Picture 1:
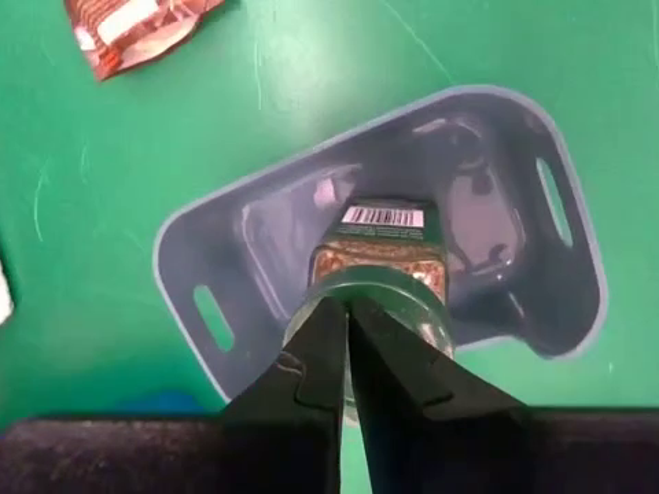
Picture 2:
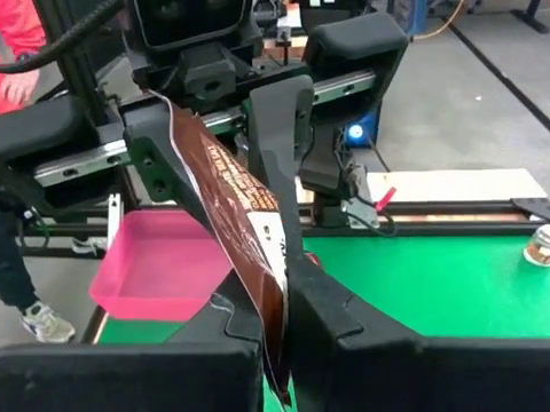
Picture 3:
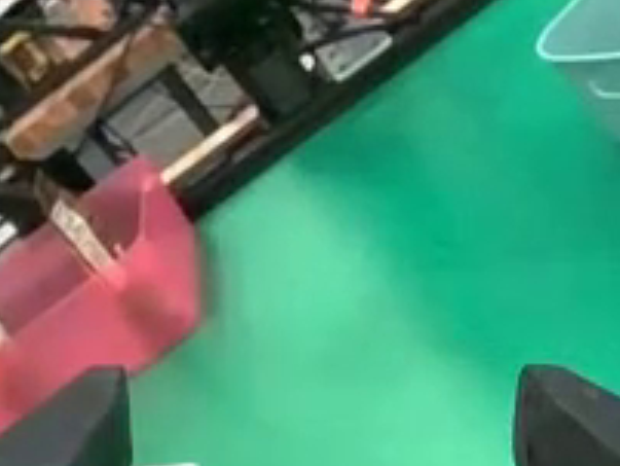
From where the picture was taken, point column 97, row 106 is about 71.8 inches away.
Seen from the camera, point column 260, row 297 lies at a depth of 23.1 inches.
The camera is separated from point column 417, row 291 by 18.8 inches.
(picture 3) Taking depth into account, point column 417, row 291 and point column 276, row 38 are 12.5 inches apart.
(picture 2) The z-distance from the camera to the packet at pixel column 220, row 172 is 3.9 inches.
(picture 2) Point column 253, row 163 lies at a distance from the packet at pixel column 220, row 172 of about 2.5 inches.
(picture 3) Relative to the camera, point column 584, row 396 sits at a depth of 3.8 inches.
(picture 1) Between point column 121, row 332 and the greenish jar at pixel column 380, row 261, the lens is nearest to the greenish jar at pixel column 380, row 261.
